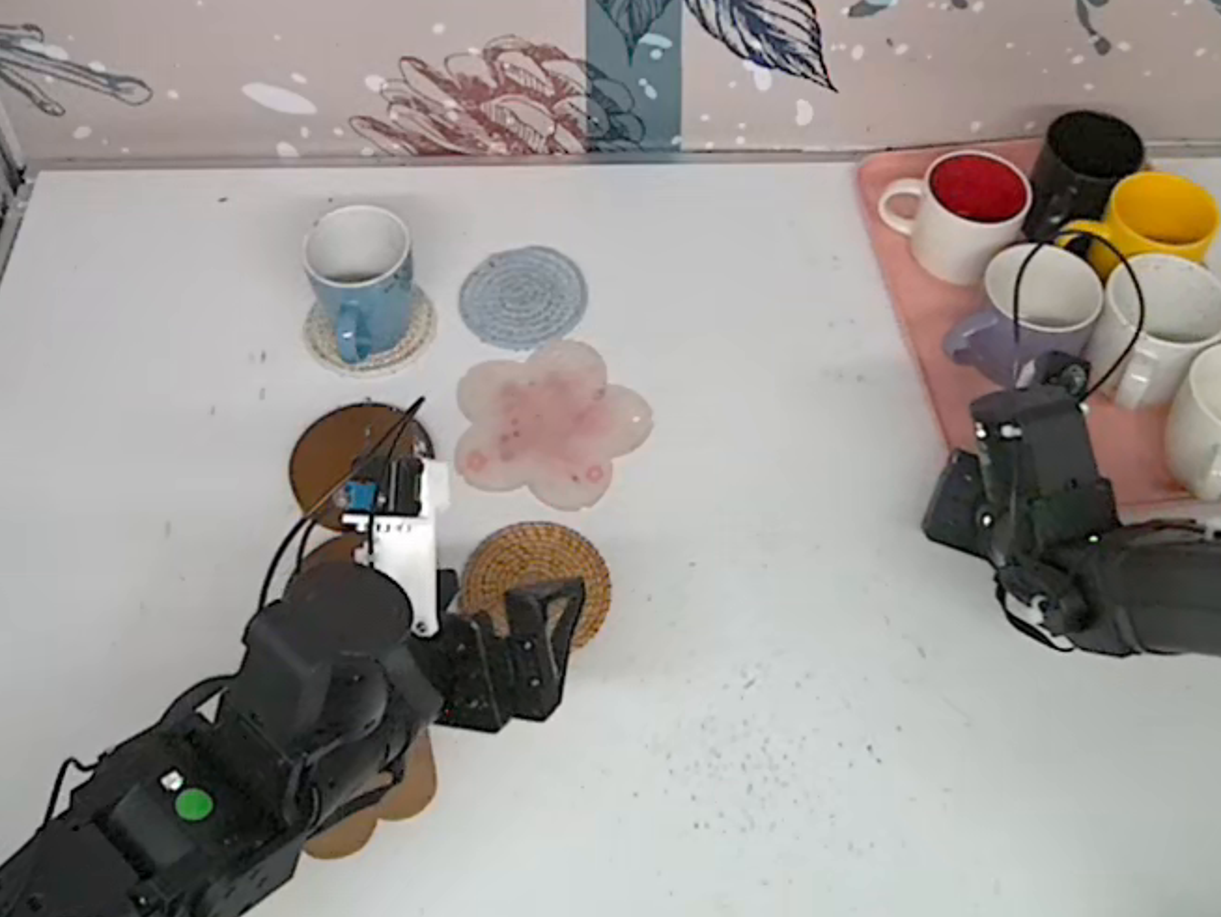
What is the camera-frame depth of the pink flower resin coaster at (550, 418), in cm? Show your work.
Actual span: about 14.8 cm
Edges: (458, 396), (641, 441)
Apparent span = sqrt((641 - 458)^2 + (441 - 396)^2) = 188 px
Focal length: about 1360 px
Depth = focal length * actual span / apparent span = 1360 * 14.8 / 188 = 107.1 cm
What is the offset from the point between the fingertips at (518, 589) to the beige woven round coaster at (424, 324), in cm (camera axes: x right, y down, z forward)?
-9.1, -14.4, 32.4
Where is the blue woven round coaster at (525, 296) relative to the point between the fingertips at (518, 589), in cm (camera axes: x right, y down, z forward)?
-0.8, -16.7, 33.2
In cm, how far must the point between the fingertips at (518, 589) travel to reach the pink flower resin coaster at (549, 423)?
26.7
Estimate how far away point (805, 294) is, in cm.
112.7
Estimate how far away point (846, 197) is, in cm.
120.8
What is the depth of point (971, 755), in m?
0.887
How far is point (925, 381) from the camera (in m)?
1.067
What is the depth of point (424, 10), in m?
1.160
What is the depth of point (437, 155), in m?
1.270
